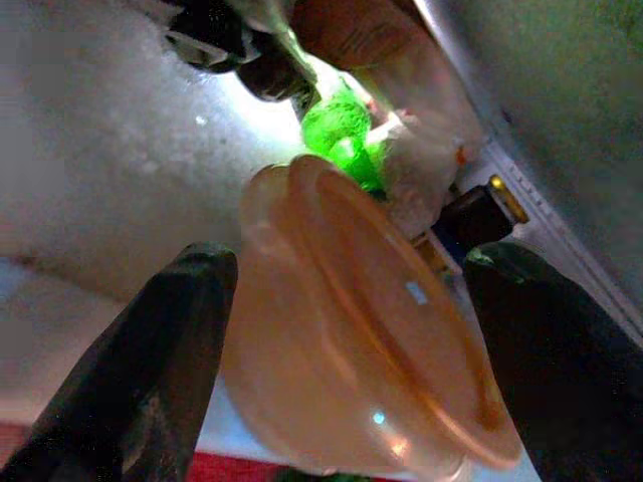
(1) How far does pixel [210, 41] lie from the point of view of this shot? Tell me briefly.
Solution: About 0.22 m from the camera.
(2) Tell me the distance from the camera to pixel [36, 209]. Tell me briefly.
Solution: Approximately 0.12 m.
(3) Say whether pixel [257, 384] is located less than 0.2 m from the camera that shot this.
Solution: yes
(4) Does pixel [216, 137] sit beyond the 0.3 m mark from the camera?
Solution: no
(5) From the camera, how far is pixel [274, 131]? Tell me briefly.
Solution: Close to 0.34 m.
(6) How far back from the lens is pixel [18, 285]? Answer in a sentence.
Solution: It's roughly 0.10 m from the lens.
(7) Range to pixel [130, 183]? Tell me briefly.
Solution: Approximately 0.17 m.
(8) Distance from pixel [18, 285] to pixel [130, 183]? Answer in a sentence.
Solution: I'd say 0.08 m.
